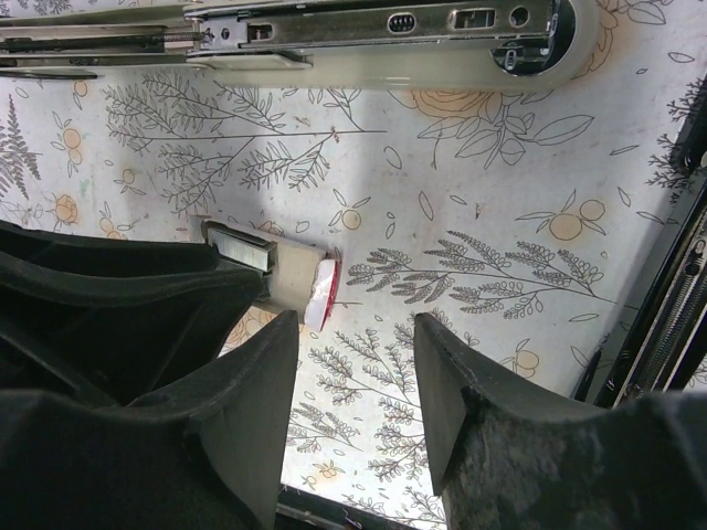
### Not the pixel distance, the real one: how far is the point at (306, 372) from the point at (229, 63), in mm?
Around 152 mm.

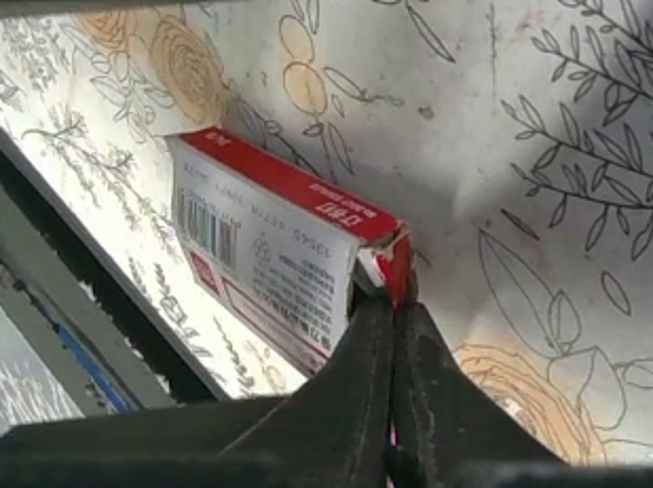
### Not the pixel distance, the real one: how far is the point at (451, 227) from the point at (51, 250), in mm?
Around 236 mm.

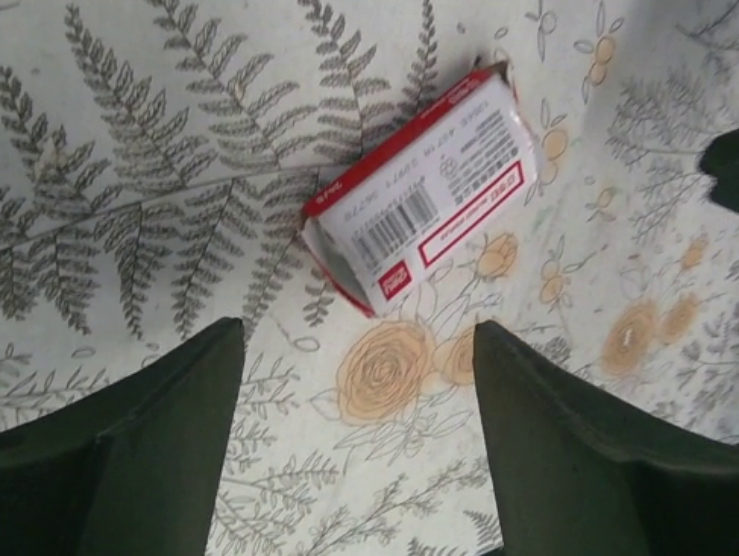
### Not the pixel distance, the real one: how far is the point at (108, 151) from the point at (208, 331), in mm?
Around 46 mm.

